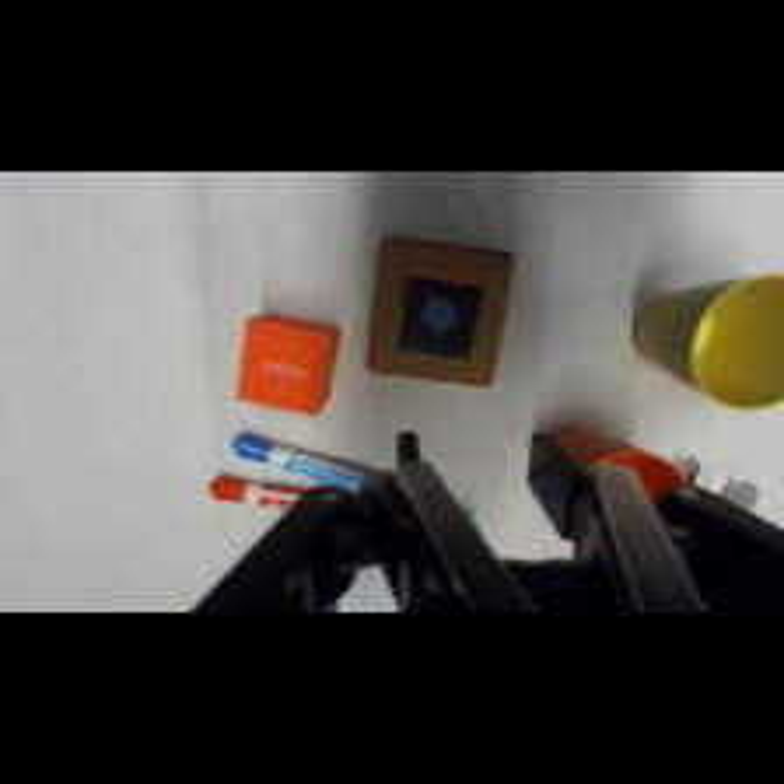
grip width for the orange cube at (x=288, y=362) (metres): 0.057
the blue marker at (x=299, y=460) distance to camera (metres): 0.338
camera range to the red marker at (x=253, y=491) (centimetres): 34.4
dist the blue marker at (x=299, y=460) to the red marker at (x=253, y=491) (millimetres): 47
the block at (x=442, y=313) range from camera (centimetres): 28.7
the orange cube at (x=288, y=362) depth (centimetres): 28.1
